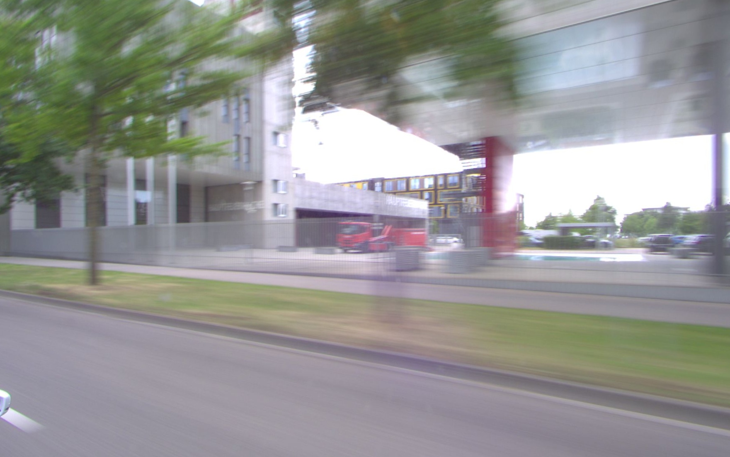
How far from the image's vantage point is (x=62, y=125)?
37.6ft

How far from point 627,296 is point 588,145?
18360mm

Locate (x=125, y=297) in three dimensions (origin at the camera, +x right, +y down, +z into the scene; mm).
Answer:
(-5665, 1565, 9684)

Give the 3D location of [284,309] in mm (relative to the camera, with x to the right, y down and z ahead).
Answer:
(-1669, 1603, 8448)

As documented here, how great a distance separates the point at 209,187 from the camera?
4854cm

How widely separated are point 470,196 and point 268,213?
82.3 ft

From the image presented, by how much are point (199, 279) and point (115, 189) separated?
31223 mm

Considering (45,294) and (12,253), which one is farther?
(12,253)

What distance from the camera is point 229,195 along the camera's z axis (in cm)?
4656

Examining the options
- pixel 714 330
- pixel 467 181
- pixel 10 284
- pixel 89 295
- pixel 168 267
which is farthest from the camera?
pixel 467 181

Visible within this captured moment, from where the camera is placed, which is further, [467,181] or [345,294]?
[467,181]

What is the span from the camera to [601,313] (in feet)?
28.6

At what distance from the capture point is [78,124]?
11.8 m

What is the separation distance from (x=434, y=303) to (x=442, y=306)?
10.8 inches

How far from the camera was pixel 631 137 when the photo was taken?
78.4 ft

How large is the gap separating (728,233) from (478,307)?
6243 mm

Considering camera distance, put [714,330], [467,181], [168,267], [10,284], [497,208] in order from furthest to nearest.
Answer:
[467,181] > [497,208] > [168,267] > [10,284] > [714,330]

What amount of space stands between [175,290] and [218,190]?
1514 inches

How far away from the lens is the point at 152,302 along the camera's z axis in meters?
8.99

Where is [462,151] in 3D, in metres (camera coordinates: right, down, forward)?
(6.75, -5.15, 28.23)

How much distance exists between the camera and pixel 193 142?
15.4 metres

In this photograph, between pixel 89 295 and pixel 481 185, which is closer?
pixel 89 295

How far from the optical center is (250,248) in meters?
18.2
